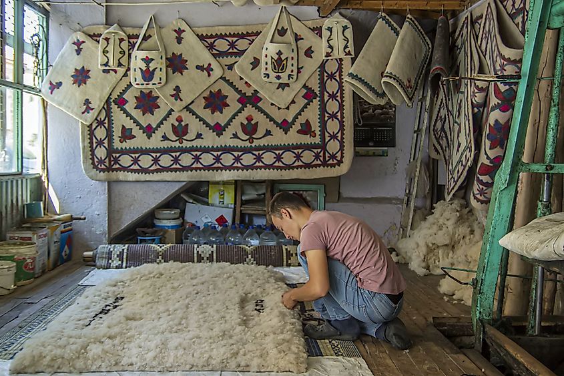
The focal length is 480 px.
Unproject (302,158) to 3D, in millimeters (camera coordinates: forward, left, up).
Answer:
(3832, -160, 234)

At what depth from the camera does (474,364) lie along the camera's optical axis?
199 cm

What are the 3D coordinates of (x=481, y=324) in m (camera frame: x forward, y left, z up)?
(2.09, -0.87, -0.59)

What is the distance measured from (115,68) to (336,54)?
174 centimetres

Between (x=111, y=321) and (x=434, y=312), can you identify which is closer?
(x=111, y=321)

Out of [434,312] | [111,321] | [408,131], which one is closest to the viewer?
[111,321]

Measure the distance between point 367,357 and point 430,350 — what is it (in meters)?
0.30

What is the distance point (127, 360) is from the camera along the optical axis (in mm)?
1957

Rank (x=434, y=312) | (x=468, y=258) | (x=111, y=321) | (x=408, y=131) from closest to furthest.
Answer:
(x=111, y=321) < (x=434, y=312) < (x=468, y=258) < (x=408, y=131)

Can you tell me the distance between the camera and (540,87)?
2.41 metres

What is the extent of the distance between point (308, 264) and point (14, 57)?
9.24 feet

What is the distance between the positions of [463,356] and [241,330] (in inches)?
38.5

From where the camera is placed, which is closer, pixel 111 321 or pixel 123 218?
pixel 111 321

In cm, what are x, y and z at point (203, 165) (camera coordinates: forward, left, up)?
(387, 63, 18)

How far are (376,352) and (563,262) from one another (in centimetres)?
92

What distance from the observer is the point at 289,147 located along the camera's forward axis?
3836mm

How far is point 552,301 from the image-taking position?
7.96ft

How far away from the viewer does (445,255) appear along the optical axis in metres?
3.65

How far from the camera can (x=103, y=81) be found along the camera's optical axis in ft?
12.6

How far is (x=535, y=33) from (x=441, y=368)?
143 centimetres

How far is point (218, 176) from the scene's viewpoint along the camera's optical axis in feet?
12.7

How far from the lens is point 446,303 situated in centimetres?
295
